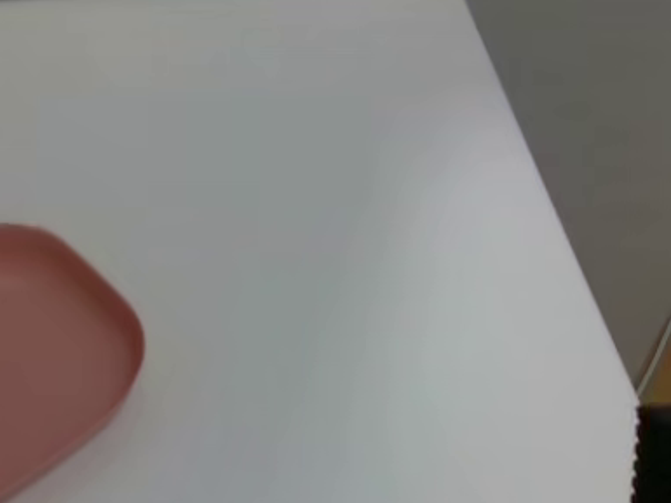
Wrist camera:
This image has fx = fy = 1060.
Is pixel x=192, y=94 further away from the camera than pixel x=454, y=355?

Yes.

Is pixel x=164, y=272 further away from the camera than pixel x=18, y=437?

Yes.

Is pixel x=546, y=373 further away from the camera than pixel x=9, y=117?

No.

how far apart pixel x=546, y=373 and pixel x=18, y=437
Round it.

23 centimetres.

